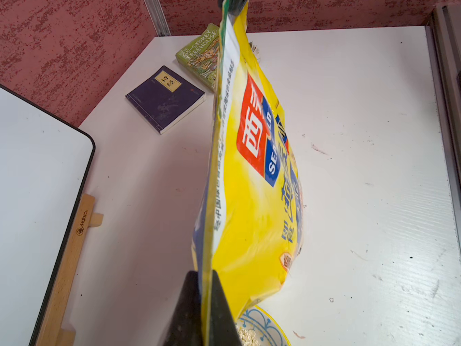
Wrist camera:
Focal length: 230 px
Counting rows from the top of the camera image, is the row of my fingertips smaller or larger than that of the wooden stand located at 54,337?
The row number is smaller for the fingertips.
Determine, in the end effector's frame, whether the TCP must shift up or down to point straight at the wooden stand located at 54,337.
Shift down.
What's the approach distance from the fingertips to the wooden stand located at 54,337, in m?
0.082m ahead.
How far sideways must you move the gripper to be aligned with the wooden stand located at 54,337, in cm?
Close to 16.9cm left.
